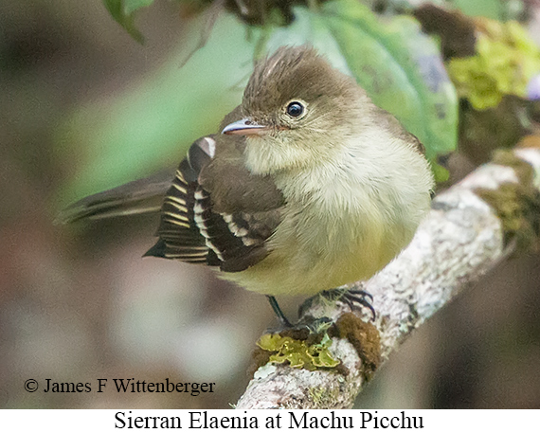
width of the bird located at (288, 185)?
Answer:
I'd say 0.063 meters.
depth from camera for the bird located at (288, 185)
Answer:
0.259 meters or so.
